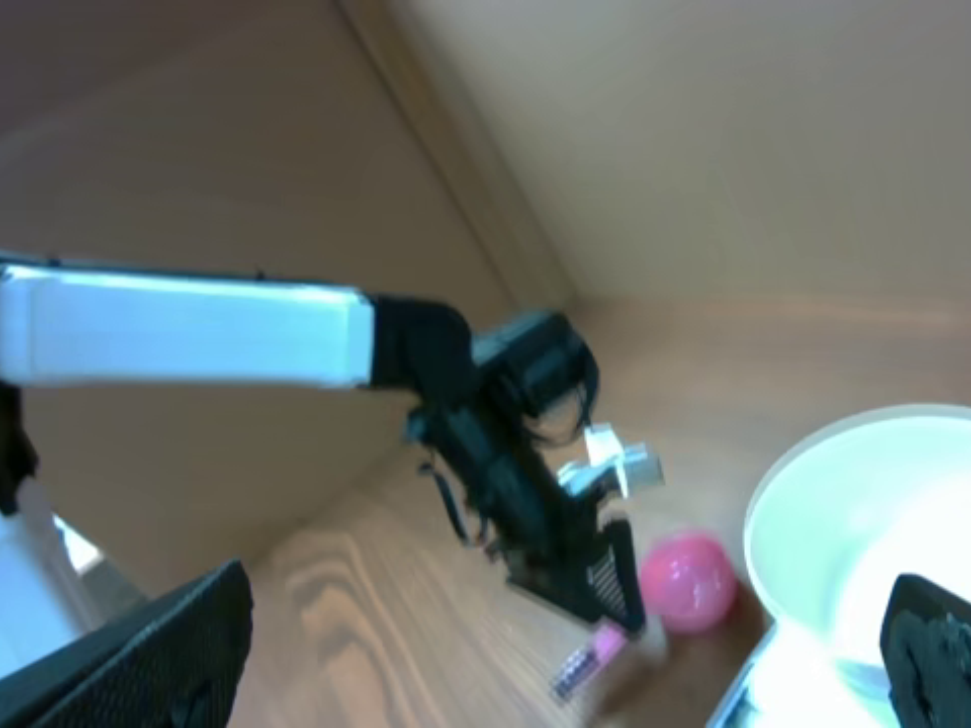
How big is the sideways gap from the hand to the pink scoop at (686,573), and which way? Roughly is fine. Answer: 8 cm right
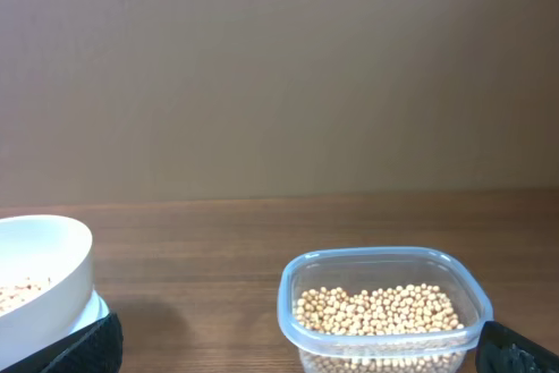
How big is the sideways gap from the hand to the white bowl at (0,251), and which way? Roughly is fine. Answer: 29 cm left
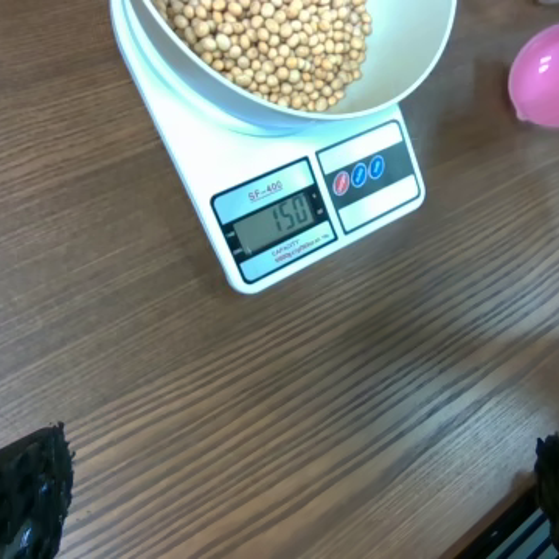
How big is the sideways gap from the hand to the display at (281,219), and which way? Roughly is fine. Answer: 2 cm left
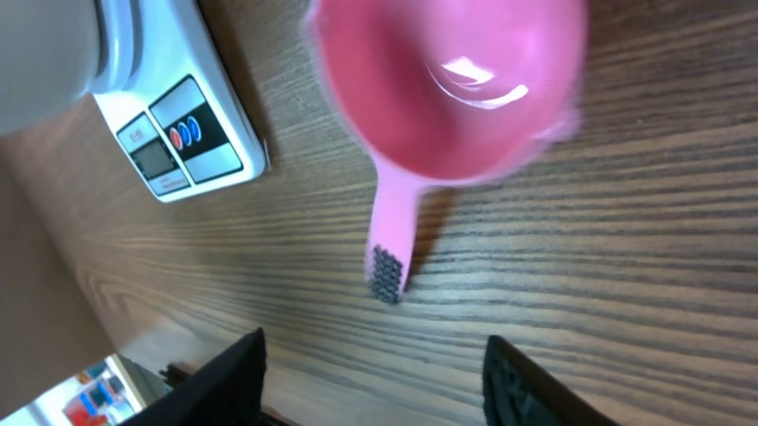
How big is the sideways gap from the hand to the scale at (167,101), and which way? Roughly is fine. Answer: 12 cm left
